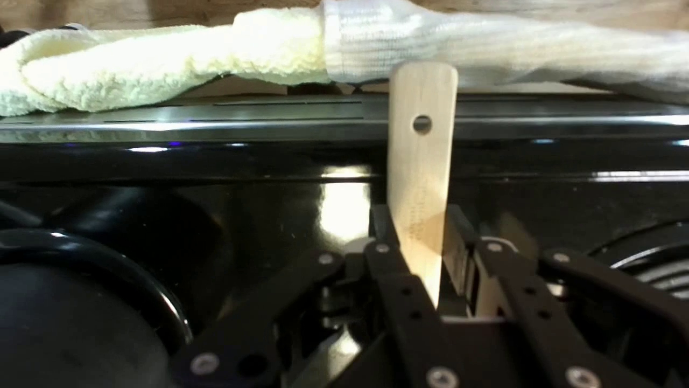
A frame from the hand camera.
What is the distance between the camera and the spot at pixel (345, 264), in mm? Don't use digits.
One hundred twenty-seven millimetres
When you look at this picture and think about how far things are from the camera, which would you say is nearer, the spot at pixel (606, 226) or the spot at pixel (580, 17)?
The spot at pixel (606, 226)
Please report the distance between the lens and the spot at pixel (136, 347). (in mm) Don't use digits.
Two hundred thirty-five millimetres
